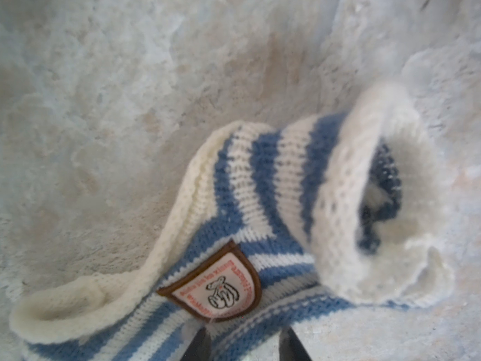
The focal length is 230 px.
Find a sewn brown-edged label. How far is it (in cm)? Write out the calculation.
Pixel: (218, 292)
Endpoints: (188, 311), (253, 267)
Size in pixels = √((253 - 188)² + (311 - 267)²) = 78 px
Actual size ≈ 3.1 cm
Distance from the camera = focal length × actual size / size in pixels = 230 × 3.1 / 78 = 9.1 cm
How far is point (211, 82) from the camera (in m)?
0.074
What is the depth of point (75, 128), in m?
0.079
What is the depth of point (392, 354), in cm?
13.0
